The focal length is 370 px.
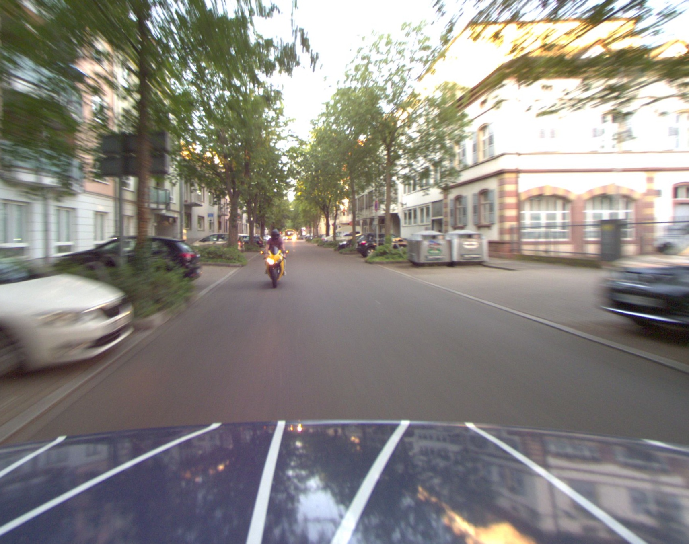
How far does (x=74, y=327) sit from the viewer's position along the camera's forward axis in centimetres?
371

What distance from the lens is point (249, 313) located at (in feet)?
25.2

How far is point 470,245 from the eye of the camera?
55.7 feet

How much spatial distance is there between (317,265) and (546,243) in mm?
11467

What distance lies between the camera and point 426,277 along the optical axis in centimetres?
1463

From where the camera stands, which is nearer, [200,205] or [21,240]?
[21,240]

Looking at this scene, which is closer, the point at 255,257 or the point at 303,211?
the point at 255,257

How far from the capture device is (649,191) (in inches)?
819

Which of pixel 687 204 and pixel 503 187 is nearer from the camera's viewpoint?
pixel 503 187

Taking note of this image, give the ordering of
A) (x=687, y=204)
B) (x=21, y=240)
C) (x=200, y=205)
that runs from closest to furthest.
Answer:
(x=21, y=240), (x=687, y=204), (x=200, y=205)

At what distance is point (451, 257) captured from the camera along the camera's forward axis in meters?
17.0

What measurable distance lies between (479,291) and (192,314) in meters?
7.81

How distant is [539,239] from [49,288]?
852 inches

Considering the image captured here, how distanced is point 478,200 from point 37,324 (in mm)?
22151

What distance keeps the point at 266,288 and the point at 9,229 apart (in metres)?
8.65

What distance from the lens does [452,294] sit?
10841 millimetres

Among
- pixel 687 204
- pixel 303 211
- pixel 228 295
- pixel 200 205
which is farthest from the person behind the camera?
pixel 303 211

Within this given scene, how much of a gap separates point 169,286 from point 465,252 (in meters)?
13.2

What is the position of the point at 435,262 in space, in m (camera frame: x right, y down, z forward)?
(3.73, -0.49, 16.86)

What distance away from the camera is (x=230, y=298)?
30.6ft

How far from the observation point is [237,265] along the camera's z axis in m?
16.9

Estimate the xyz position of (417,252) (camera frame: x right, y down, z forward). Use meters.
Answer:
(2.98, -0.91, 16.84)

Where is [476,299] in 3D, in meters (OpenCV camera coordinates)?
(3.12, 0.63, 9.92)
